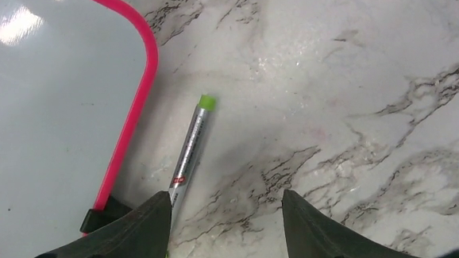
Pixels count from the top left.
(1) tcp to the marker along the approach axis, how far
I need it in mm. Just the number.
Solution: 46
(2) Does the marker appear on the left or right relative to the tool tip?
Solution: left
